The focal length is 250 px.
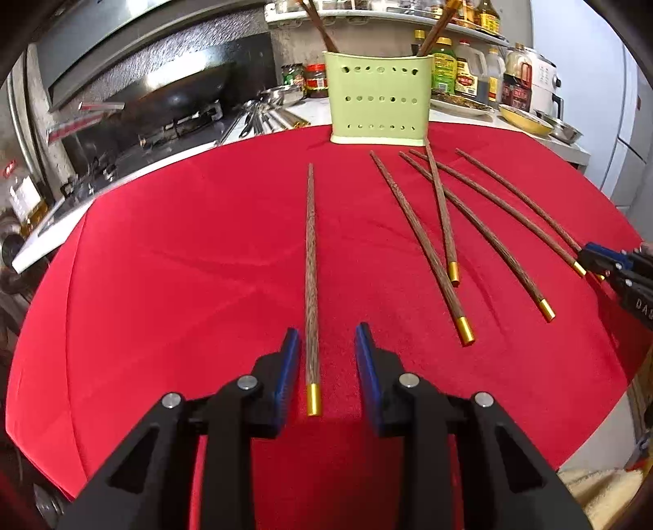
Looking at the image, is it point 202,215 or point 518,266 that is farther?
point 202,215

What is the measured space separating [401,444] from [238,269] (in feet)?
0.50

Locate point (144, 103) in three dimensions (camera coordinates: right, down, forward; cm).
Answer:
(-37.2, -35.2, 32.2)

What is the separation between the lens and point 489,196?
0.21 metres

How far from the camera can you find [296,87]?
557 millimetres

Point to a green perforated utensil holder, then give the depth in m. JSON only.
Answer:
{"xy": [379, 102], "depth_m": 0.263}

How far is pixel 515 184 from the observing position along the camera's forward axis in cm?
23.1

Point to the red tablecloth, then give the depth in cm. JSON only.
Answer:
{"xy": [163, 285], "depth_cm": 17.0}

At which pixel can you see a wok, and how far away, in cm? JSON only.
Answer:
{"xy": [175, 98], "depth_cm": 36.1}

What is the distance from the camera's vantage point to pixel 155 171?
14.10 inches

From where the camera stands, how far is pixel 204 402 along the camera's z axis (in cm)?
6.8

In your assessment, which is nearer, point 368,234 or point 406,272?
point 406,272

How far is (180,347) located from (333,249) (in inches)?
4.87

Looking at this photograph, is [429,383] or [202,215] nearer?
[429,383]

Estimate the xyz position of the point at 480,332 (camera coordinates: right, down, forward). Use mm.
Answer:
(90, 34, 124)

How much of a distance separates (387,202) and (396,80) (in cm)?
18.2

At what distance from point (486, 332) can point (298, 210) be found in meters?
0.17

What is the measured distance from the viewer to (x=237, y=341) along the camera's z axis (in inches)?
5.35

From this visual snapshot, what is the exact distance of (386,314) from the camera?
14.0cm

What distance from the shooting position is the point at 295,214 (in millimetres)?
210
